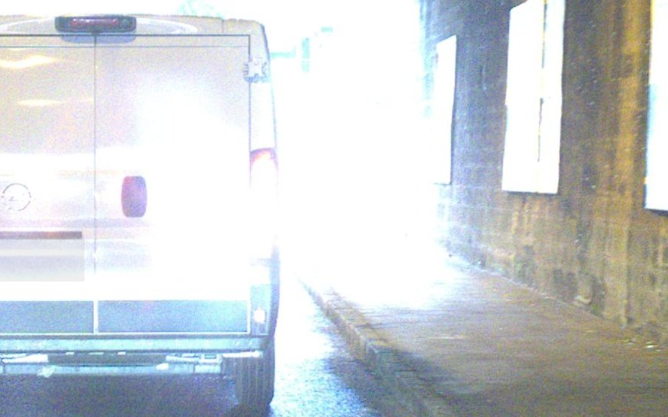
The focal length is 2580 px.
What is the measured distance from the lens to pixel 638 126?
19548 millimetres

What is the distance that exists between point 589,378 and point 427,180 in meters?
24.9

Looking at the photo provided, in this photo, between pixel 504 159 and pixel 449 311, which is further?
pixel 504 159

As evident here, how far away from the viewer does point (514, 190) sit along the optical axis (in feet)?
89.3

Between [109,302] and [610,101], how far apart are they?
8181 millimetres

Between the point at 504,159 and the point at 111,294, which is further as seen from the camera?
the point at 504,159

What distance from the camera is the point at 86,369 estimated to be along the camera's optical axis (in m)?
14.0

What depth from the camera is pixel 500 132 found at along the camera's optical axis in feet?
94.3

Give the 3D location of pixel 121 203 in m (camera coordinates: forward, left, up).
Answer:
(13.60, 1.12, 0.03)

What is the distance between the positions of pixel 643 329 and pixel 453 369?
3035mm

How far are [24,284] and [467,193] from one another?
19133mm

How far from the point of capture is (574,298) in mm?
21825

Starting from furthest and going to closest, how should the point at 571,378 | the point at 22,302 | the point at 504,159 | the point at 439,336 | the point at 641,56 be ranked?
the point at 504,159, the point at 641,56, the point at 439,336, the point at 571,378, the point at 22,302

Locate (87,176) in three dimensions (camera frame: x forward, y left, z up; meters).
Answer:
(13.57, 1.30, 0.17)

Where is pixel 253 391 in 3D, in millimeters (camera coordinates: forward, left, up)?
(14044, 436, -991)

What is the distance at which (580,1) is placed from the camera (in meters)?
22.6

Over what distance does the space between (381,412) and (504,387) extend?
688mm

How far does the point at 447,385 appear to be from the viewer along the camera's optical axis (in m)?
14.7

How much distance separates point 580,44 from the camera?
74.2 ft

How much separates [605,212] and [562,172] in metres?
2.50

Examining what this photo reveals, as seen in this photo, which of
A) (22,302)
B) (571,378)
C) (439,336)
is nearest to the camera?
(22,302)

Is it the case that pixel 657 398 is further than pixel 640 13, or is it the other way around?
pixel 640 13

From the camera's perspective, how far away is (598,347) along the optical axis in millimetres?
16985
